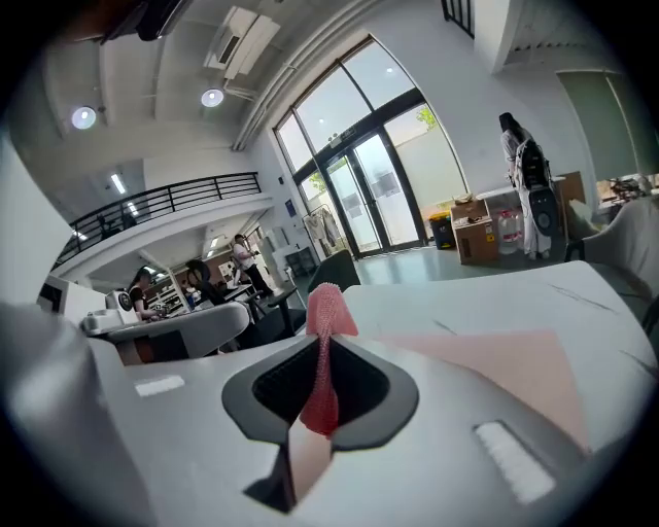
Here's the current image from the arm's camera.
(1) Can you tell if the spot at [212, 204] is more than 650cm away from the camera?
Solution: No.
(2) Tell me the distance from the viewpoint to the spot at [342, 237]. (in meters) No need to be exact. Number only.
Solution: 3.59
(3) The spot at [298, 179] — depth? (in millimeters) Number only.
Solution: 3743
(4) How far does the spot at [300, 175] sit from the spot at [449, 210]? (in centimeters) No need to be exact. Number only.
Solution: 335
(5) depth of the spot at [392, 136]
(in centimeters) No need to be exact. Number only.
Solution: 214
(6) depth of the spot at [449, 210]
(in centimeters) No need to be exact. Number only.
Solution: 198
